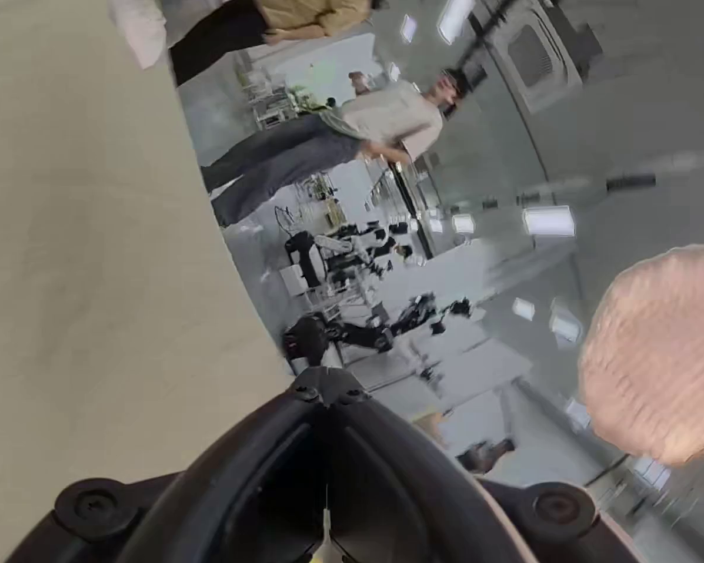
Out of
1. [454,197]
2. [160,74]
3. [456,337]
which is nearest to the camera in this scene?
[160,74]

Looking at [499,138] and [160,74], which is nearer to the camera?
[160,74]

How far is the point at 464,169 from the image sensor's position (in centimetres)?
734.6

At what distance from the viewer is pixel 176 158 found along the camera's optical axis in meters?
0.729

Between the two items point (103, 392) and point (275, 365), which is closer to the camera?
point (103, 392)

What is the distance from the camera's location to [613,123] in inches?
133.15

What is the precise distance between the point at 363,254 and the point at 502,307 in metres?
4.159

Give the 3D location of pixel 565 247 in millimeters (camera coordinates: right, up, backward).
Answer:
(4333, 534, -5894)

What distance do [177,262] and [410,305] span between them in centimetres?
241.6

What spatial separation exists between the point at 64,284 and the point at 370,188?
6956mm

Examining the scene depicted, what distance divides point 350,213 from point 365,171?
0.957 m

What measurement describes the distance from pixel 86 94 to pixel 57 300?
37.5cm

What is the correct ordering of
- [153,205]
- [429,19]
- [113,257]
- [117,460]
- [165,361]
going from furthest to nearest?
1. [429,19]
2. [153,205]
3. [165,361]
4. [113,257]
5. [117,460]

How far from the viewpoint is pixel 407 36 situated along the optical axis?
19.239 feet

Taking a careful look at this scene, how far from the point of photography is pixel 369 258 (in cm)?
410.4

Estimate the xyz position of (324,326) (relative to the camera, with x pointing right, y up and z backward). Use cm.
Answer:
(-22.1, -36.8, -269.9)

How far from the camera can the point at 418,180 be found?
733.3 cm

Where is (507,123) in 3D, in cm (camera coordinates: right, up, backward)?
(318.6, 303.6, -572.2)

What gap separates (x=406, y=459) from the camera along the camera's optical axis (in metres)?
0.070

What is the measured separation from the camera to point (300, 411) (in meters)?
0.086

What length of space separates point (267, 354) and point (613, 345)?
4.052 ft

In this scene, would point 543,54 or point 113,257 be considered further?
point 543,54

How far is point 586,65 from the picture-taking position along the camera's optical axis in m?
2.164
